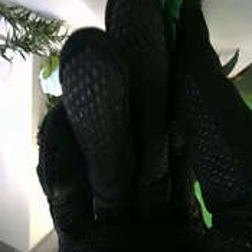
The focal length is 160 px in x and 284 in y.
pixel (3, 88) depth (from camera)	2.91 meters
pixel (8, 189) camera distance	2.97 meters
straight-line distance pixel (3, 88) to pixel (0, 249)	1.67 meters
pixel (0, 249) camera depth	3.03 meters
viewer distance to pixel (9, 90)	2.88 meters
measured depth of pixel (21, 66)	2.82 meters
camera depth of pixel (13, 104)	2.87 meters
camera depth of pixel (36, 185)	2.99 meters
